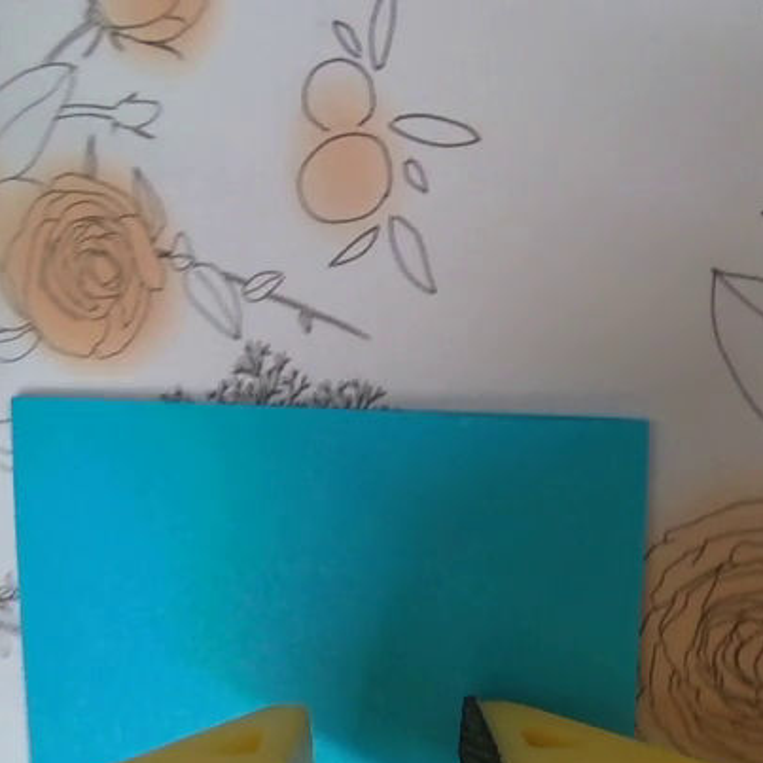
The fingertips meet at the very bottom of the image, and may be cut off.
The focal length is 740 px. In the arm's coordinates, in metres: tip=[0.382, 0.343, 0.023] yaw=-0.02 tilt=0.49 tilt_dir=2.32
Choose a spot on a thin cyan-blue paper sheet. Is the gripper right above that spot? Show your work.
Thin cyan-blue paper sheet: pixel (379, 567)
Where the gripper would land: (408, 713)
Gap right in the image ≈ -0.003 m
Gap up in the image ≈ 0.020 m
Image right, in the arm's axes = (cos(yaw), sin(yaw)) = (cos(-0.02), sin(-0.02)) = (1.000, -0.020)
Image up, in the arm's axes = (-sin(yaw), cos(yaw)) = (0.020, 1.000)
Move = gap right × image right + gap up × image up = -0.003 × (1.000, -0.020) + 0.020 × (0.020, 1.000) = (-0.003, 0.020) m
Goal = tip + move = (0.382, 0.343) + (-0.003, 0.020) = (0.379, 0.363) m
Distance to move = √((-0.003)² + 0.020²) = 0.02022 m
Lined up (within 0.02 m)? 0.02022 ≥ 0.02, so no
